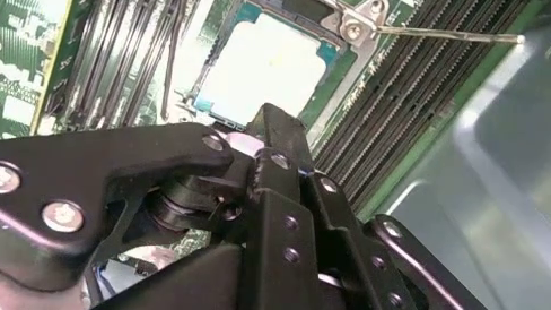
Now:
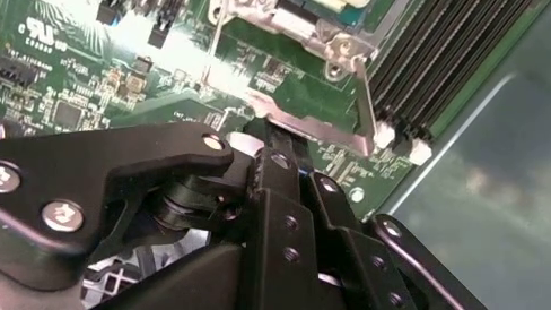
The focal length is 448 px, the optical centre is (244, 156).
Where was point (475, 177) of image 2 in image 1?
hidden
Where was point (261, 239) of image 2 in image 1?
on the gripper
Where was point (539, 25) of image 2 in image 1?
[440, 140]
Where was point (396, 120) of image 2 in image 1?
hidden
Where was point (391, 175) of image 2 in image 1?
hidden
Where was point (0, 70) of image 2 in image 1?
out of view
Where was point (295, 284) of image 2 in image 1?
on the gripper
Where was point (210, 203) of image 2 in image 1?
moved
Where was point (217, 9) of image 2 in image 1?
hidden
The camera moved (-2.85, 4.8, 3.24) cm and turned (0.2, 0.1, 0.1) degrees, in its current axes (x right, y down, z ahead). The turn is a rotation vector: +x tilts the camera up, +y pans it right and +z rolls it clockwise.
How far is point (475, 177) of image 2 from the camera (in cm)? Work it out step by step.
Same point in image 1: hidden, so can't triangulate
Estimated depth: about 19.0 cm
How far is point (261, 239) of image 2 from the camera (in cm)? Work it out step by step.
Same point in image 1: it moves with the camera, so can't triangulate
Estimated depth: about 8.4 cm
